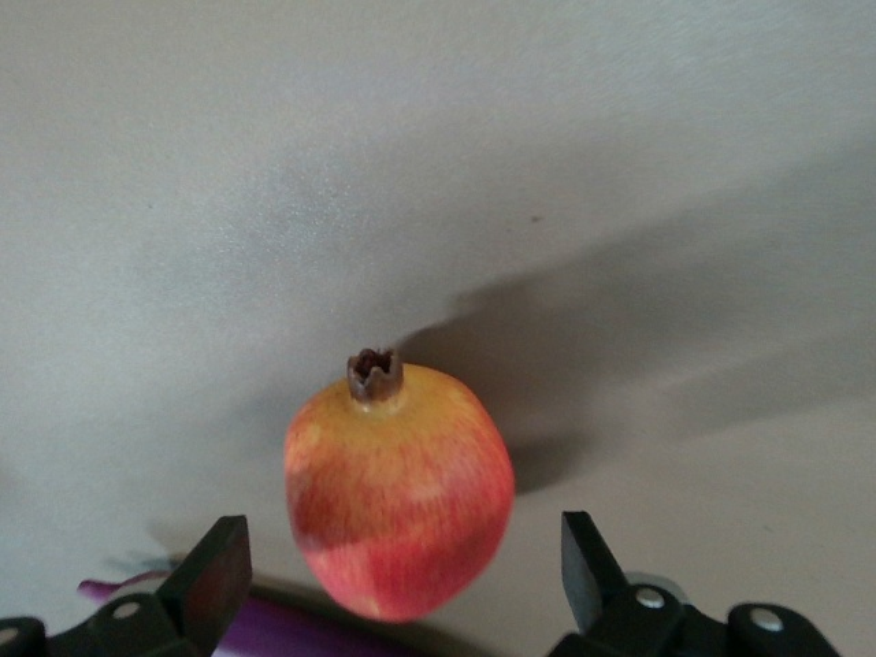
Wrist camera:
The fruit - up or down from the gripper axis in the wrist image?
a: down b: up
b
